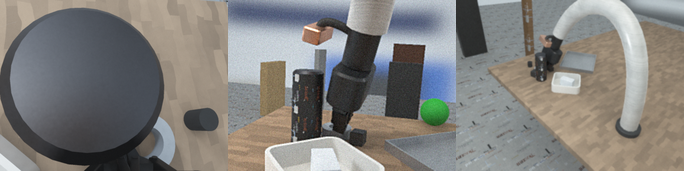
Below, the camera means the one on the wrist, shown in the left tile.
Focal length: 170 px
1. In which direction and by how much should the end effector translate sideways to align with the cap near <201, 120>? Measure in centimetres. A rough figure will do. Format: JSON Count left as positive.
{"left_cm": -8}
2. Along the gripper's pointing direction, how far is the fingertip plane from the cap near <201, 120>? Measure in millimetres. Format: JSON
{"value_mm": 24}
